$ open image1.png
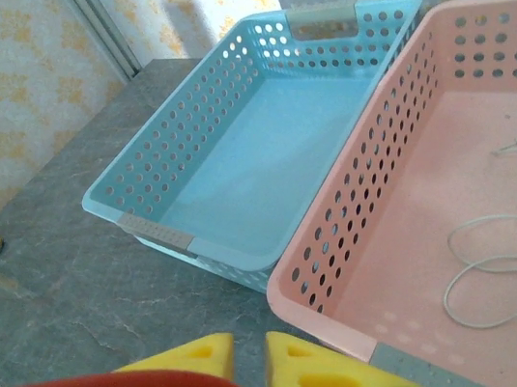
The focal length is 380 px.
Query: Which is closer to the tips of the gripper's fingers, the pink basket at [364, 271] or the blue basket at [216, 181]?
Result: the pink basket
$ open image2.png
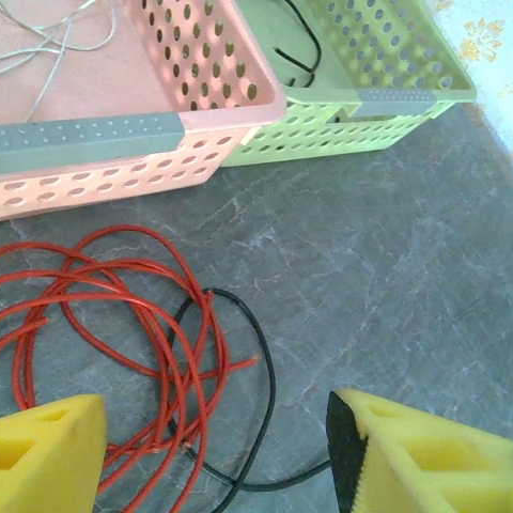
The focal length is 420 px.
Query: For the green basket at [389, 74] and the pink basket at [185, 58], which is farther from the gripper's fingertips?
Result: the green basket
